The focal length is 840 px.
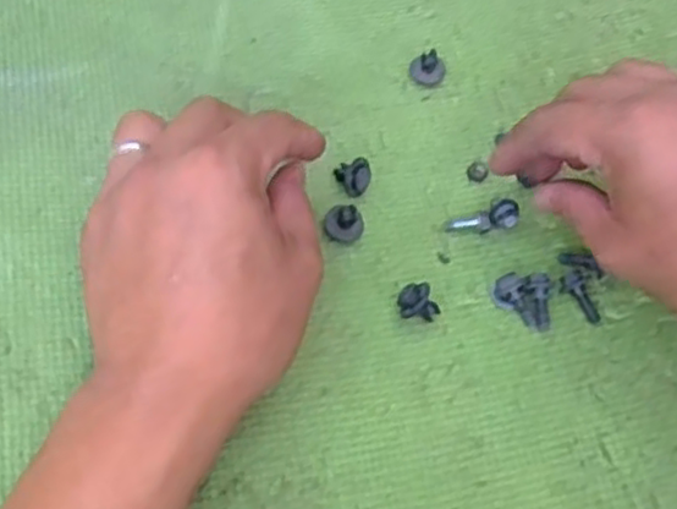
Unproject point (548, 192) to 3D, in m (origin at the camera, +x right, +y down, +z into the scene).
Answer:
(0.098, -0.029, 0.392)

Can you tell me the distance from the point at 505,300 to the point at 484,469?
3.17 inches

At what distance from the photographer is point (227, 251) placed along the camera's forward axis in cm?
30.8

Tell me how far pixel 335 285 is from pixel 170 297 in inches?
4.47

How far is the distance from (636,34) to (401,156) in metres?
0.17

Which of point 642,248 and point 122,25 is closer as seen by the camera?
point 642,248

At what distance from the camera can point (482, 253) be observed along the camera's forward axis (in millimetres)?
424

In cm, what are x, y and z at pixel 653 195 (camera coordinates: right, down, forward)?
(12.0, -2.3, 32.1)

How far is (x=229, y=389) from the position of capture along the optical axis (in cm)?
30.4

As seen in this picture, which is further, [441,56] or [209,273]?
[441,56]

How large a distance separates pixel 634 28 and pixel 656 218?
210 millimetres

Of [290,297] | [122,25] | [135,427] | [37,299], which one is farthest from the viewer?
[122,25]

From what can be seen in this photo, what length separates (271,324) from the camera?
1.044 feet

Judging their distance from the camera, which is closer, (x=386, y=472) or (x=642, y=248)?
(x=642, y=248)

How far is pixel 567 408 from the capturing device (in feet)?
1.27

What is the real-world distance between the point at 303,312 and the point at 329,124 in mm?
147

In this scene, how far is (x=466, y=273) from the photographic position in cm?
41.8

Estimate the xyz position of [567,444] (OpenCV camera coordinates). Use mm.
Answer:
(103, 85, 380)

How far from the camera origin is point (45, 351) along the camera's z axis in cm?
35.1

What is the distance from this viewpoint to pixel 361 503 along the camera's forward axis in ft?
1.17

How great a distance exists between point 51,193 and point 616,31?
329 mm

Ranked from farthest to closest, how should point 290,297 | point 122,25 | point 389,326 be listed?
point 122,25 > point 389,326 > point 290,297

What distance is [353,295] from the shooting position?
15.84 inches
